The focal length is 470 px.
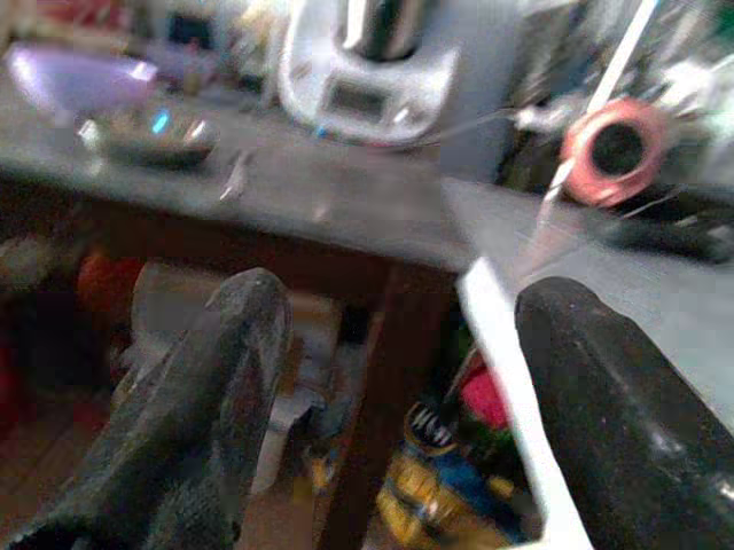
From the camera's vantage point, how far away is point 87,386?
3.339ft

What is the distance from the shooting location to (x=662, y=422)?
0.193 feet

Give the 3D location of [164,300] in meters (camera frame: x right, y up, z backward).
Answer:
(-0.388, -0.060, -0.886)

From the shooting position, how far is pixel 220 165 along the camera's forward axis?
491 mm

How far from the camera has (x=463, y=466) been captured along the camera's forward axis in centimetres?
89.1

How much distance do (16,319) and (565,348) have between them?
115.3 centimetres

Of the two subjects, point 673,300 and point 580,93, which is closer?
point 673,300

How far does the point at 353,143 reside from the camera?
2.437 feet

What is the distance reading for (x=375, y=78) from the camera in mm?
759

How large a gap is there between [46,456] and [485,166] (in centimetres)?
100.4

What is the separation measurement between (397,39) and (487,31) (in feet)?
0.562

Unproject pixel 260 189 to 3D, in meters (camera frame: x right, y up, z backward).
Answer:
(-0.104, 0.078, -0.455)

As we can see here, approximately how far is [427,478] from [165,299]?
1.998ft

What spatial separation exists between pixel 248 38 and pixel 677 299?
85.6 cm

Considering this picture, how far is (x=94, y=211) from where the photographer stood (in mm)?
424

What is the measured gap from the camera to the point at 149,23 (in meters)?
0.913

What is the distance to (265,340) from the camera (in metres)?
0.084

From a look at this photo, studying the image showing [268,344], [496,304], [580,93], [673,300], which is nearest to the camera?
[268,344]

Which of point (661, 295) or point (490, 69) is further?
point (490, 69)

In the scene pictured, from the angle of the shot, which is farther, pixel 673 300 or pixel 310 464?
pixel 310 464

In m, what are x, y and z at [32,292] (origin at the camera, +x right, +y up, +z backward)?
(-0.671, -0.047, -0.926)

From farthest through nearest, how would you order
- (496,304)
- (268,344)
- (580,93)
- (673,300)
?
(580,93), (673,300), (496,304), (268,344)

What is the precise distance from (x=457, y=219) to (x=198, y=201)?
26.9cm
